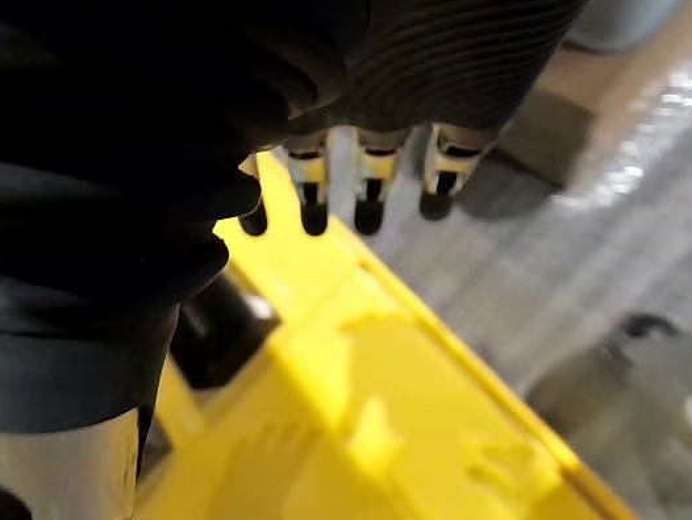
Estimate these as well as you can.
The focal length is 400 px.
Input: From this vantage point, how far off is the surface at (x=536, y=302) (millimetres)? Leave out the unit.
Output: 518
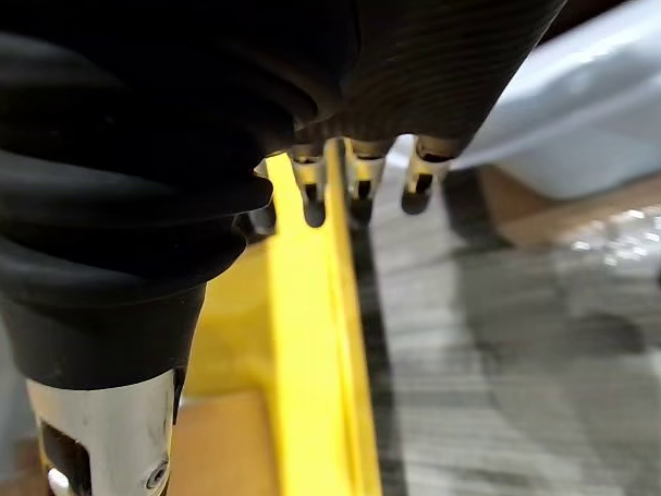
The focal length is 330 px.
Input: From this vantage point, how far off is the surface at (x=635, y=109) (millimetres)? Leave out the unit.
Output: 146
